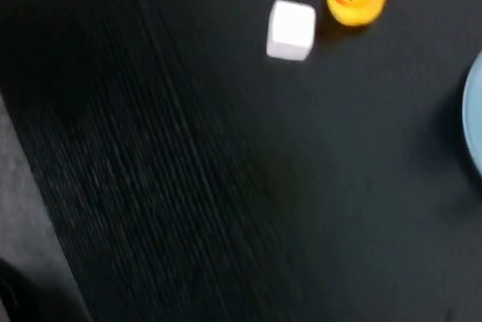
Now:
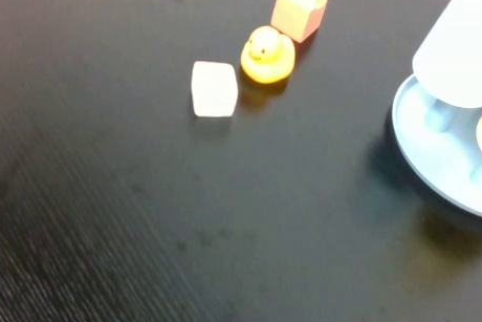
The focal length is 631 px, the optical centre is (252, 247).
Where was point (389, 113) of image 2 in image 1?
[463, 78]
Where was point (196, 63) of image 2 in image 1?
[278, 1]
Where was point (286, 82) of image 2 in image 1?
[368, 26]
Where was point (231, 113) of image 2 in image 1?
[302, 57]
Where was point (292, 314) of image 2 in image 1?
[313, 280]
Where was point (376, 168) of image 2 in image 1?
[432, 141]
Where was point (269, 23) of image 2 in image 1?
out of view
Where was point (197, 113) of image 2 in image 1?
[269, 53]
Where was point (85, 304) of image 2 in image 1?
[136, 243]
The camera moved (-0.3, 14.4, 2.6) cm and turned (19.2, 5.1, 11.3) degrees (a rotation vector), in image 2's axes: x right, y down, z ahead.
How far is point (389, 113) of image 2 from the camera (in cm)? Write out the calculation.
Match in image 1: (463, 78)
Lens distortion: small
Without the rotation = (463, 78) rotated by (-19.2, -5.1, -11.3) degrees = (381, 263)
Disparity in y = 263 - 113 = 150 px
Pixels from centre = 263 - 247 = 16 px
Depth = (focal length · move down - pixels from centre · move ahead) / disparity = (631 · 14.4 - 16 · 2.6) / 150 = (9086.4 - 41.6) / 150 = 9044.8 / 150 = 60.3 cm
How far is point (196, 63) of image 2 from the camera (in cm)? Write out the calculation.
Match in image 1: (278, 1)
Lens distortion: small
Without the rotation = (278, 1) rotated by (-19.2, -5.1, -11.3) degrees = (196, 227)
Disparity in y = 227 - 63 = 164 px
Pixels from centre = 227 - 247 = -20 px
Depth = (focal length · move down - pixels from centre · move ahead) / disparity = (631 · 14.4 - (-20) · 2.6) / 164 = (9086.4 - (-52)) / 164 = 9138.4 / 164 = 55.7 cm
